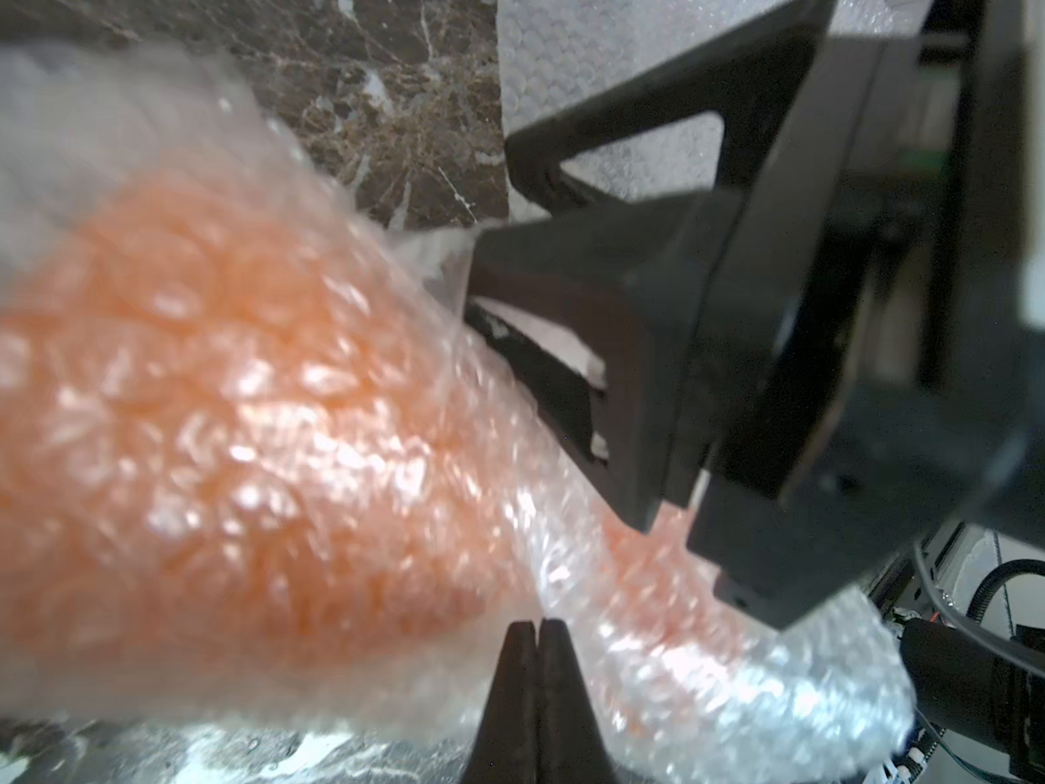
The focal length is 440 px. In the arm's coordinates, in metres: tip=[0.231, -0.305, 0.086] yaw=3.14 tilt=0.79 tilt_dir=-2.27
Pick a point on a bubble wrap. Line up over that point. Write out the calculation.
Bubble wrap: pixel (572, 45)
Going straight down, the gripper lands at: (419, 567)
Gap right in the picture: about 0.065 m
Gap up in the picture: about 0.213 m
Picture right, in the arm's axes = (cos(yaw), sin(yaw)) = (cos(3.14), sin(3.14)) = (-1.000, 0.002)
Picture up, in the arm's axes = (-sin(yaw), cos(yaw)) = (-0.002, -1.000)
Move = gap right * picture right + gap up * picture up = 0.065 * (-1.000, 0.002) + 0.213 * (-0.002, -1.000) = (-0.065, -0.213) m
Goal = tip + move = (0.231, -0.305) + (-0.065, -0.213) = (0.166, -0.518) m
Length of the move = sqrt((-0.065)^2 + (-0.213)^2) = 0.223 m
Lined up before moving (within 0.02 m)? 0.223 >= 0.02, so no
